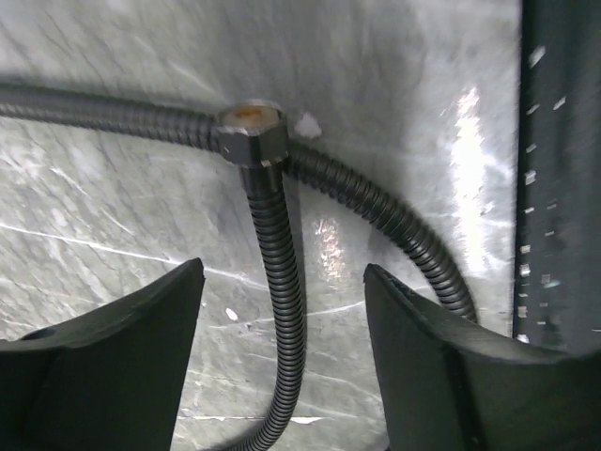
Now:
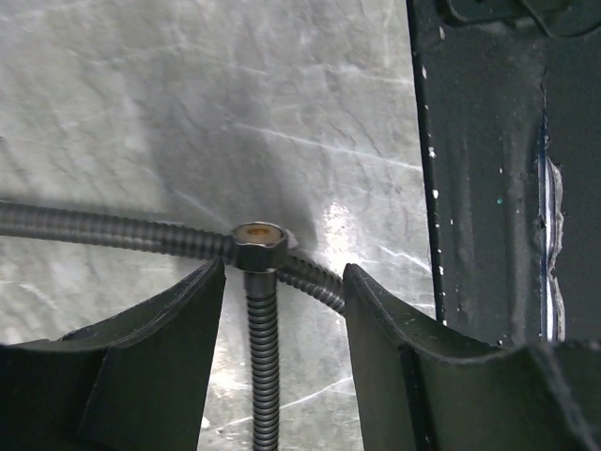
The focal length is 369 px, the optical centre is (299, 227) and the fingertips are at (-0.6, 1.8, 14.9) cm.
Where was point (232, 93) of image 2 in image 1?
out of view
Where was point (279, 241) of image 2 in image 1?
[269, 127]
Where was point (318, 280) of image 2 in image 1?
[342, 180]
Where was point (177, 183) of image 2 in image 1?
[172, 54]
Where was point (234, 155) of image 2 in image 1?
[232, 9]
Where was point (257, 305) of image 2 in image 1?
[260, 207]
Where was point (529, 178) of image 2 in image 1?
out of view
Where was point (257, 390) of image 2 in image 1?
[276, 303]
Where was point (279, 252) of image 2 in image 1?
[270, 141]
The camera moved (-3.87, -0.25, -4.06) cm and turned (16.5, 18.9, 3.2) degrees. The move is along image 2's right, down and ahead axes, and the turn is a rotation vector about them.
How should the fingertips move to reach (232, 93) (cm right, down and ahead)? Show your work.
In image 1: out of view, so can't triangulate
Depth by eye ≈ 16.2 cm
Right of the camera = (x - centre x) × depth / focal length = (232 - 299) × 16.2 / 369 = -2.9 cm
Down from the camera = (y - centre y) × depth / focal length = (93 - 227) × 16.2 / 369 = -5.9 cm
Offset = (right, down, depth) - fingertips = (-2.9, -5.9, 16.2) - (-0.6, 1.8, 14.9) = (-2.3, -7.7, 1.3) cm
Between the fingers? no
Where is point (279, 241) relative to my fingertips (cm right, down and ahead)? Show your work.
In image 1: (269, 127)
Lens distortion: small
With the camera's turn undone = (269, 127) rotated by (-16.5, -18.9, -3.2) degrees = (138, 238)
Disparity in x = 138 - 279 = -141 px
Pixels from centre = 138 - 299 = -161 px
Depth = (focal length × move right - pixels from centre × move ahead) / disparity = (369 × (-3.87) - (-161) × (-4.06)) / (-141) = (-1428.03 - 653.66) / (-141) = -2081.69 / (-141) = 14.8 cm
Right of the camera = (x - centre x) × depth / focal length = (279 - 299) × 14.8 / 369 = -0.8 cm
Down from the camera = (y - centre y) × depth / focal length = (241 - 227) × 14.8 / 369 = 0.6 cm
Offset = (right, down, depth) - fingertips = (-0.8, 0.6, 14.8) - (-0.6, 1.8, 14.9) = (-0.2, -1.2, -0.1) cm
Between the fingers? maybe
